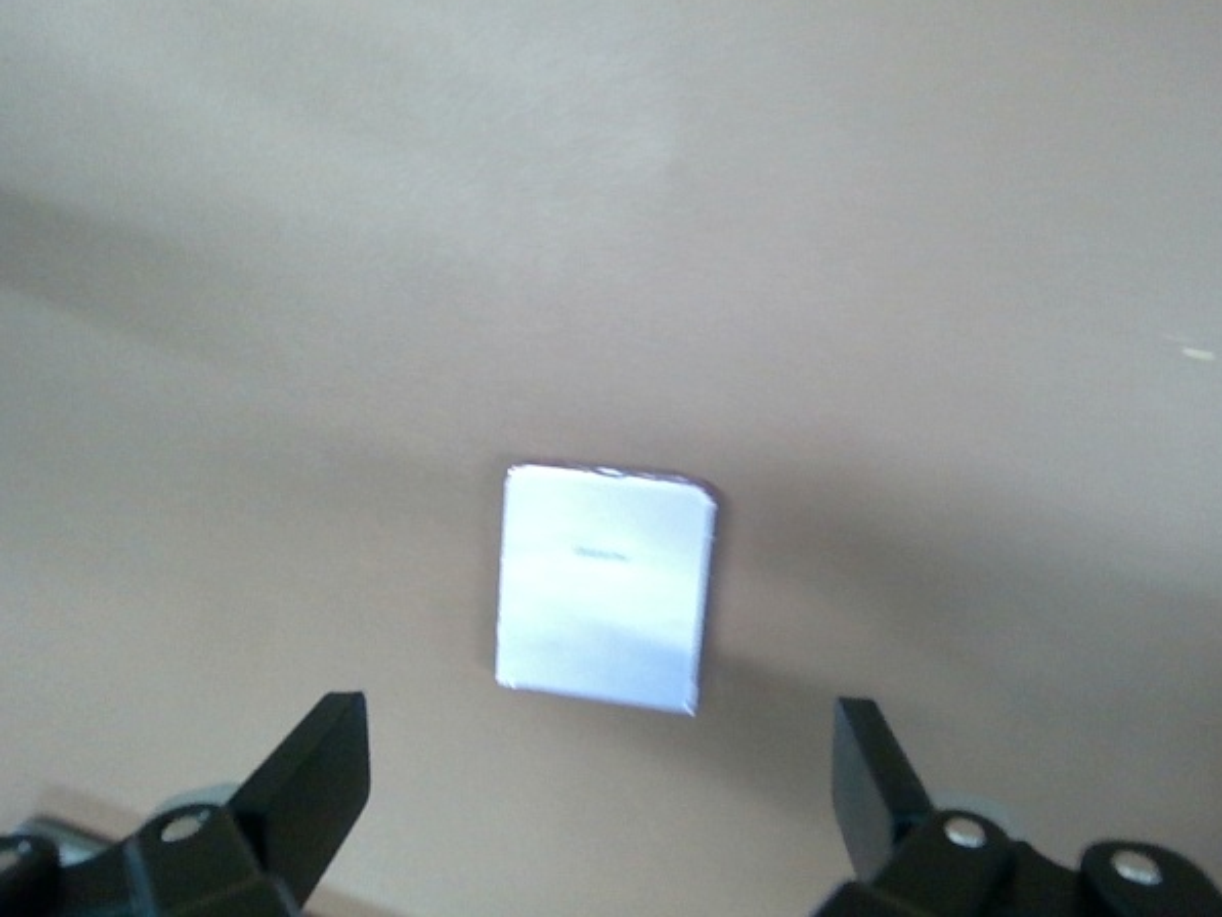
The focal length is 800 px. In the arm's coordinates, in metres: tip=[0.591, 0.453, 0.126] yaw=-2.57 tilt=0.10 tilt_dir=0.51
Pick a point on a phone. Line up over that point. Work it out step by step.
Phone: pixel (606, 547)
Spot straight below the gripper: (660, 561)
Offset right in the image ≈ -0.020 m
Offset up in the image ≈ 0.004 m
Image right, in the arm's axes = (cos(yaw), sin(yaw)) = (cos(-2.57), sin(-2.57)) = (-0.841, -0.541)
Image up, in the arm's axes = (-sin(yaw), cos(yaw)) = (0.541, -0.841)
Move = offset right × image right + offset up × image up = -0.020 × (-0.841, -0.541) + 0.004 × (0.541, -0.841) = (0.019, 0.007) m
Goal = tip + move = (0.591, 0.453) + (0.019, 0.007) = (0.610, 0.460) m
Distance to move = √(0.019² + 0.007²) = 0.02025 m
Lined up before moving (within 0.02 m)? 0.02025 ≥ 0.02, so no
